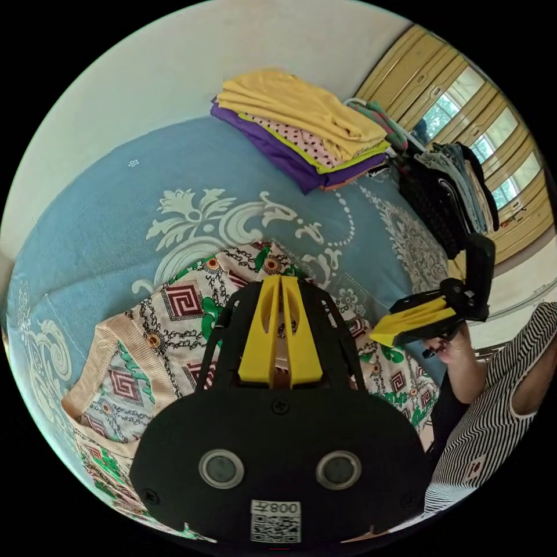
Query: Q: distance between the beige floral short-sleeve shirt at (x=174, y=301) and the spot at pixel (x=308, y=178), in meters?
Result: approx. 0.278m
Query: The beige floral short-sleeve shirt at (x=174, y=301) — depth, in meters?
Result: approx. 0.151m
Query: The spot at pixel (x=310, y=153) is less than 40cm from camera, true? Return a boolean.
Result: true
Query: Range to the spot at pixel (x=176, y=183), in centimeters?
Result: approx. 19.5cm
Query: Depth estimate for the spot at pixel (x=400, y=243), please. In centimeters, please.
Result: approx. 32.9cm
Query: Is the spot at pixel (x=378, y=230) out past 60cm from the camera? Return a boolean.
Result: false
